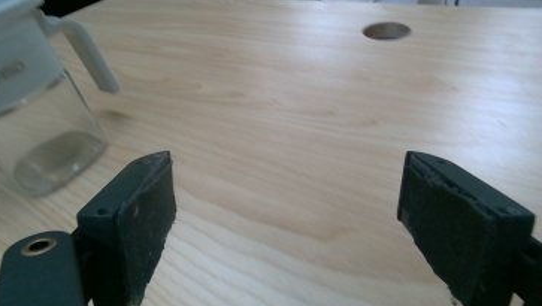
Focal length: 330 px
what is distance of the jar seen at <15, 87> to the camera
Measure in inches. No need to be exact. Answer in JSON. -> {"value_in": 7}
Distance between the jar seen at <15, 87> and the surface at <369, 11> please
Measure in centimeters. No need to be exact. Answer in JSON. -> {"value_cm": 37}
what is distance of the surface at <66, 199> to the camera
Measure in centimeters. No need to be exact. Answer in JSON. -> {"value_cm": 22}
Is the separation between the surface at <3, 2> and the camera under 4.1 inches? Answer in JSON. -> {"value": false}
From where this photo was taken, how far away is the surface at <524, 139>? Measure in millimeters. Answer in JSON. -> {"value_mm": 210}
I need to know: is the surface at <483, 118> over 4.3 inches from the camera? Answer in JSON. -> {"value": true}
